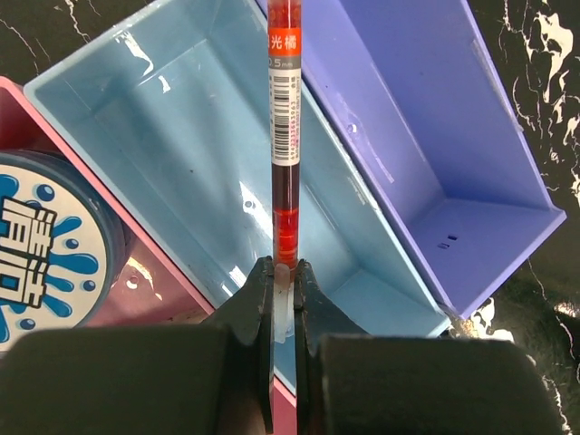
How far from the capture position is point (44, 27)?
157 mm

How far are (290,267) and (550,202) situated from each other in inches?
5.19

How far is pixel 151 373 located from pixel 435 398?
0.025 meters

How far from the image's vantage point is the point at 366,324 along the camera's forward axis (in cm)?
8.0

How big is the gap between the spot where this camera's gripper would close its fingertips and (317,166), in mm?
51

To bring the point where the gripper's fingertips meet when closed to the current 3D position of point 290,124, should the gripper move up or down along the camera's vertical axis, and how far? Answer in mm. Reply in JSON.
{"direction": "up", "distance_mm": 48}

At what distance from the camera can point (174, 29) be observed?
13.2 centimetres

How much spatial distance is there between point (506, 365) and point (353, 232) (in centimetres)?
15.8

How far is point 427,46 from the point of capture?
163 millimetres

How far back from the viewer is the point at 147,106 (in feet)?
0.561

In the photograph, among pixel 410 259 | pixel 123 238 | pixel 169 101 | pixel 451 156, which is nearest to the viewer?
pixel 123 238

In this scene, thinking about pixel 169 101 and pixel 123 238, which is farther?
pixel 169 101

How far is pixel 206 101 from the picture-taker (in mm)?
179

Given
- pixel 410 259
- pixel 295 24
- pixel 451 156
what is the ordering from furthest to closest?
pixel 451 156, pixel 410 259, pixel 295 24

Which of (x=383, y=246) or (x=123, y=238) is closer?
(x=123, y=238)

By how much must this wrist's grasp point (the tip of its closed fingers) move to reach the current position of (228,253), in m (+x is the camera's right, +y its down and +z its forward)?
(-0.033, -0.001, 0.047)

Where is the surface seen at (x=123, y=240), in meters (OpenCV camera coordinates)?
(-0.060, 0.007, 0.126)

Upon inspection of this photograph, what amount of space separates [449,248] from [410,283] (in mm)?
47

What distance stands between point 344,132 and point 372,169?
88mm

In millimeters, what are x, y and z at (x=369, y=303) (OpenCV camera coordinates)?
(43, 45, 193)

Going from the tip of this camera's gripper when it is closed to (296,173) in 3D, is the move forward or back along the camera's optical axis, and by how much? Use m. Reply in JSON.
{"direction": "back", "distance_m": 0.032}

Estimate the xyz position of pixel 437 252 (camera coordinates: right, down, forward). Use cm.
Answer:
(8.1, 1.8, 19.6)

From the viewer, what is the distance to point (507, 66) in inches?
9.13

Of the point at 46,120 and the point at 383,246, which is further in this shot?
the point at 383,246

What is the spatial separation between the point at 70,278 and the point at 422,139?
0.631 feet

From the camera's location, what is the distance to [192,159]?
7.15 inches

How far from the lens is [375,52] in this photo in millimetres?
194
